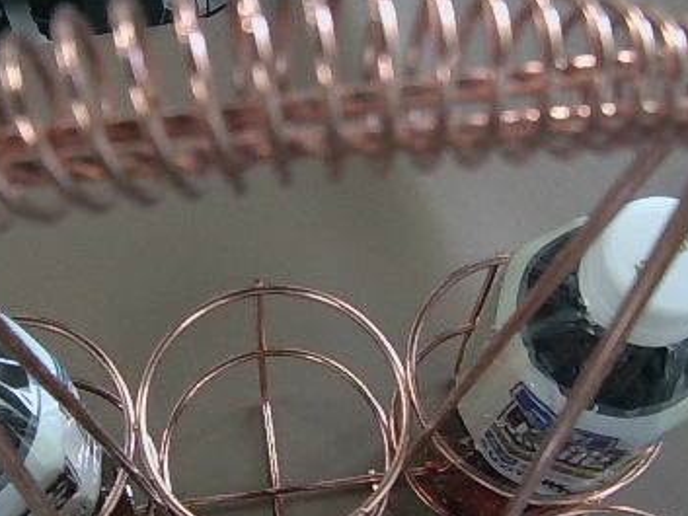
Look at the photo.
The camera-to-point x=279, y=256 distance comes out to 43.9 centimeters.
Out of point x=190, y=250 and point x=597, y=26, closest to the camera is point x=597, y=26.
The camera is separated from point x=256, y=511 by 38.0 centimeters.
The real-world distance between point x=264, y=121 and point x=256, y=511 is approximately 32.0 centimeters.
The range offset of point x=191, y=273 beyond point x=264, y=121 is 34.6 centimeters.
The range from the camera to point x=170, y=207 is 44.8 centimeters.
